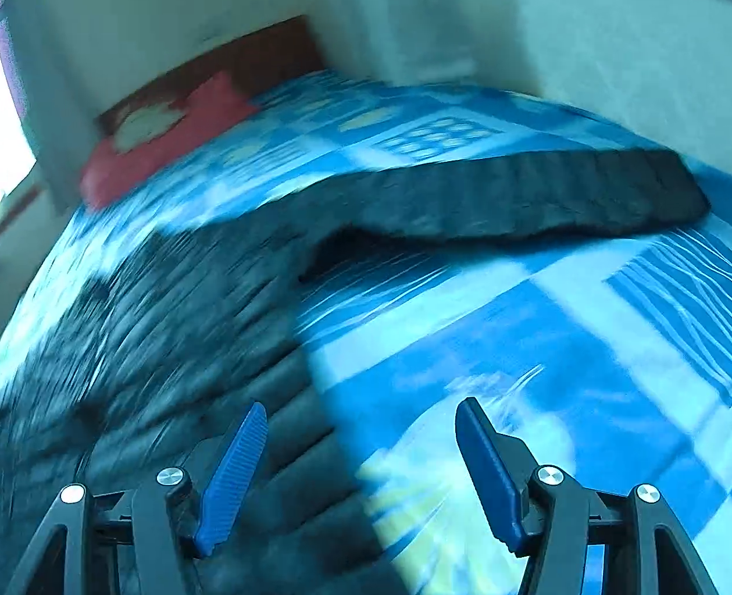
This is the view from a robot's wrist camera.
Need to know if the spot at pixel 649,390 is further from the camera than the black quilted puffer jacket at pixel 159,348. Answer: No.
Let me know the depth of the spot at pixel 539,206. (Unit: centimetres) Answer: 29.1 centimetres.
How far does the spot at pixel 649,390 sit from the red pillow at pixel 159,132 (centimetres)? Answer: 159.8 centimetres.
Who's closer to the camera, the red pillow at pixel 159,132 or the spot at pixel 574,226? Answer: The spot at pixel 574,226.
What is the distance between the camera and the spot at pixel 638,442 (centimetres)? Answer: 14.8 centimetres.
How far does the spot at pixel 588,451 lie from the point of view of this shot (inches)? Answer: 6.2 inches.
